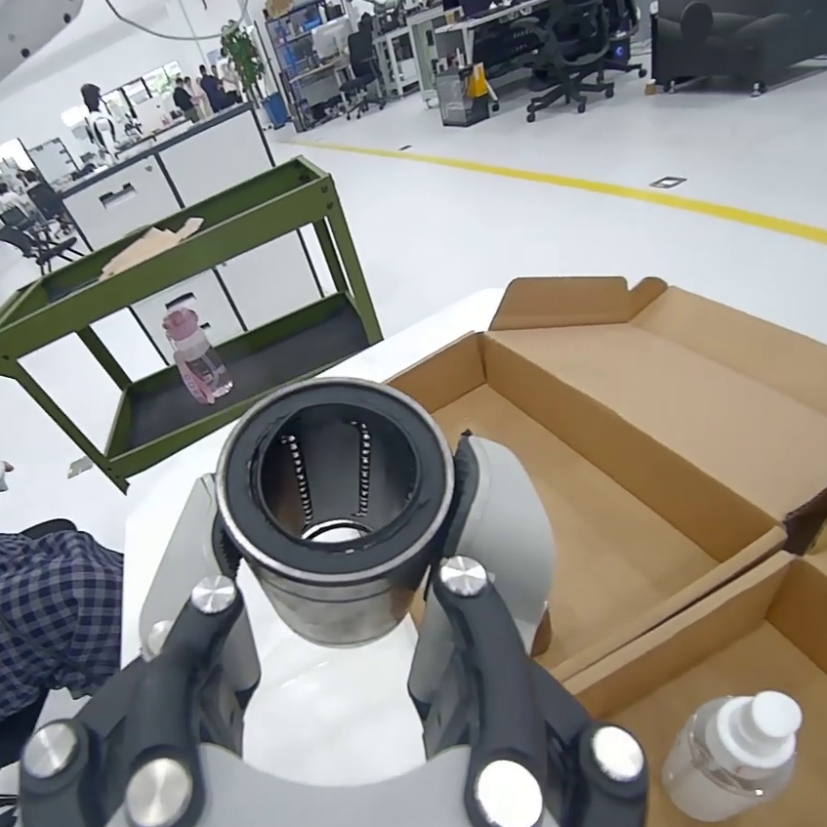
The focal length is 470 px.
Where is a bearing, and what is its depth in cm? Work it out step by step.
Location: (324, 605)
Endpoints: (248, 563), (446, 440)
Apparent size = √((446 − 248)² + (563 − 440)²) = 233 px
Real size ≈ 5.3 cm
Depth = focal length × real size ÷ apparent size = 470 × 5.3 ÷ 233 = 10.7 cm
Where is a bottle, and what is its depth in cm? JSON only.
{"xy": [725, 762], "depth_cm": 16.5}
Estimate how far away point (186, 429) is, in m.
0.984
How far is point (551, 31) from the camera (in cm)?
317.2
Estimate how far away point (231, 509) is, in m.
0.104
